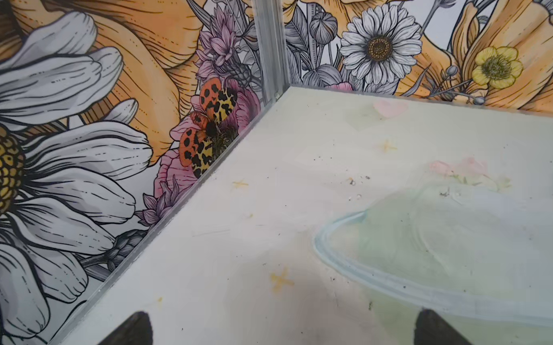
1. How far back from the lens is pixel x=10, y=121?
approximately 22.9 centimeters
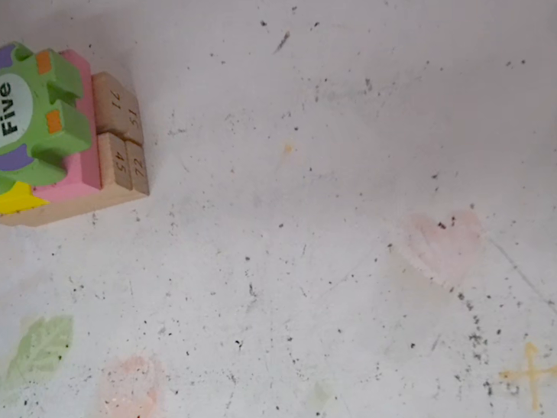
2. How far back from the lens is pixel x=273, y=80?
approximately 27.3 centimeters
